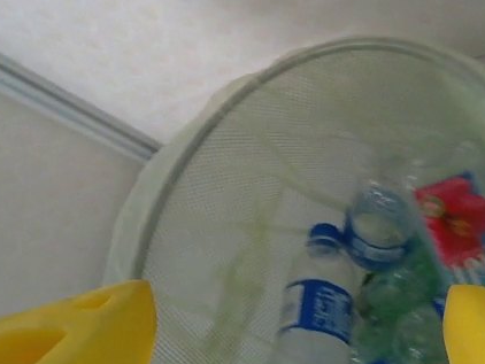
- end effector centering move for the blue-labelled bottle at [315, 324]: 11 millimetres to the right and 190 millimetres down
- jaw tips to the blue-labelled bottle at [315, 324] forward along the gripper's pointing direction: 168 millimetres
